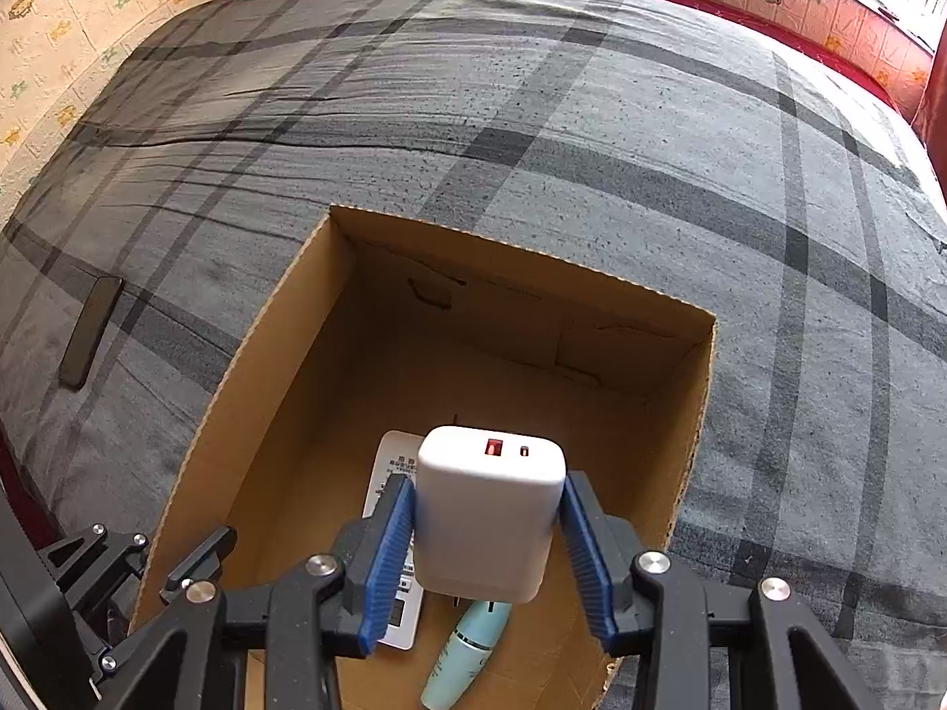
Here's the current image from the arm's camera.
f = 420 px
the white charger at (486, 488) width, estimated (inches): 1.5
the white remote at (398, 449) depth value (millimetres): 248
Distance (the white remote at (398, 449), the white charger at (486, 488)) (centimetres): 15.3
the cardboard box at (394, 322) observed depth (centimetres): 30.5
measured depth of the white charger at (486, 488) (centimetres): 10.6
